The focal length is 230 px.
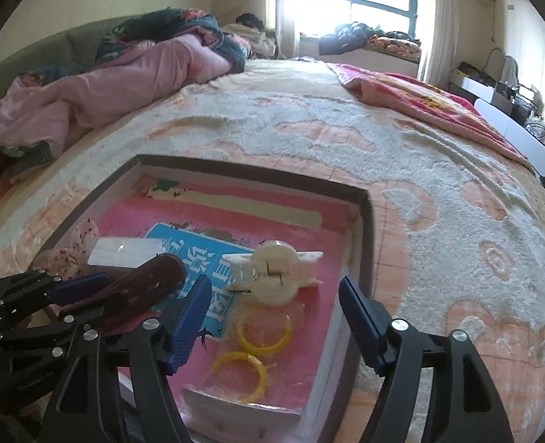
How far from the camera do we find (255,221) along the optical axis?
0.729ft

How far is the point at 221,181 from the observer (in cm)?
25.2

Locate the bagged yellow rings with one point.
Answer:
(264, 329)

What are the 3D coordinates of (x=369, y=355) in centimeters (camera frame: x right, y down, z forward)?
(3.6, 5.0, 6.8)

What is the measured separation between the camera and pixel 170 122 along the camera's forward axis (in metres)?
0.438

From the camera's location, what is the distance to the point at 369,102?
49.3cm

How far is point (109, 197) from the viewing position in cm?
23.5

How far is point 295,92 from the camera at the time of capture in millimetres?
572

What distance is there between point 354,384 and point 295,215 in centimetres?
16.6

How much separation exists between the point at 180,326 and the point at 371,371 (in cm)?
13.1

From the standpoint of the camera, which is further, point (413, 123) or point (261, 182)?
point (413, 123)

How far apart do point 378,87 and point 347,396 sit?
2.175 feet

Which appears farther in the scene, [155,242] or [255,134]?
[255,134]

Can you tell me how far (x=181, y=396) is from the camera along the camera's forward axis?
106mm

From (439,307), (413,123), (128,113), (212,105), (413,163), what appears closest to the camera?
(439,307)

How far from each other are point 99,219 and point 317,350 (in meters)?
0.280

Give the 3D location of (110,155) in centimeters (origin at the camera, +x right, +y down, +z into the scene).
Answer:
(-32.8, -13.4, 35.6)

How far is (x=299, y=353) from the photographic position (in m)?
0.133
